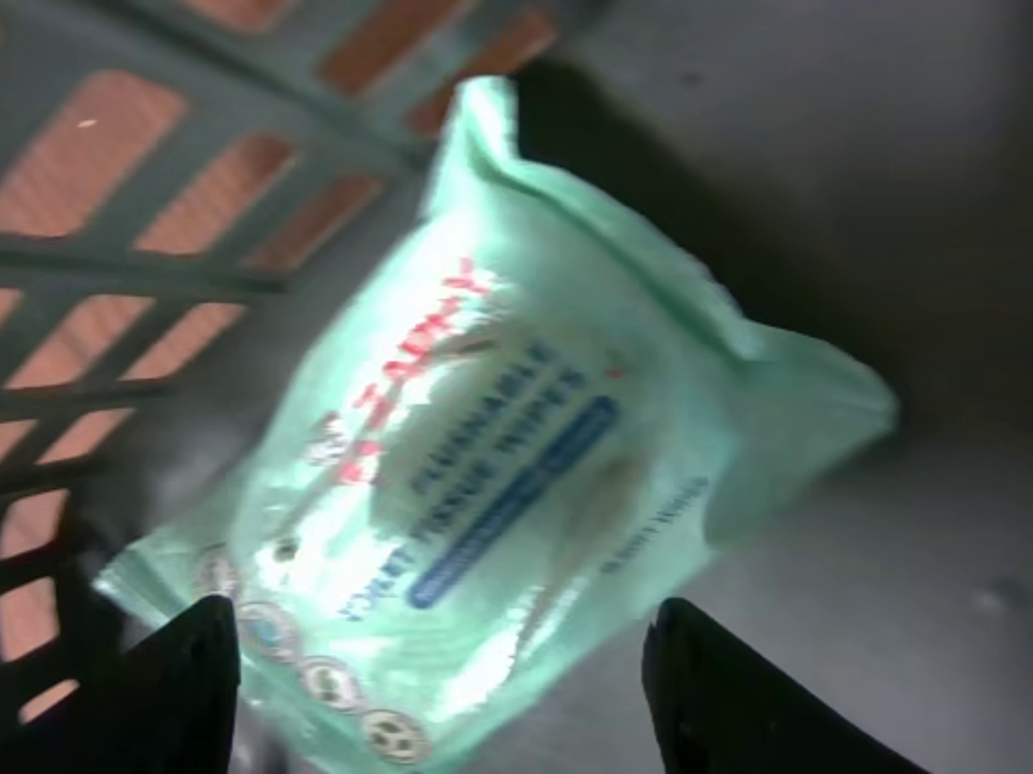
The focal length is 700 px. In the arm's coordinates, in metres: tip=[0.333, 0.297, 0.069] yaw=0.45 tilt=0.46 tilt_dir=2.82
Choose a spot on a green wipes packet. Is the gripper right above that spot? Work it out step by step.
Green wipes packet: at (549, 426)
Where the gripper would land: (477, 573)
Error right in the picture ≈ 0.011 m
Error up in the picture ≈ 0.026 m
Picture right, in the arm's axes = (cos(yaw), sin(yaw)) = (cos(0.45), sin(0.45)) = (0.900, 0.435)
Picture up, in the arm's axes = (-sin(yaw), cos(yaw)) = (-0.435, 0.900)
Move = error right · picture right + error up · picture up = 0.011 · (0.900, 0.435) + 0.026 · (-0.435, 0.900) = (-0.001, 0.028) m
Goal = tip + move = (0.333, 0.297) + (-0.001, 0.028) = (0.332, 0.325) m
Distance to move = √((-0.001)² + 0.028²) = 0.028 m
Lined up (within 0.02 m)? 0.028 ≥ 0.02, so no
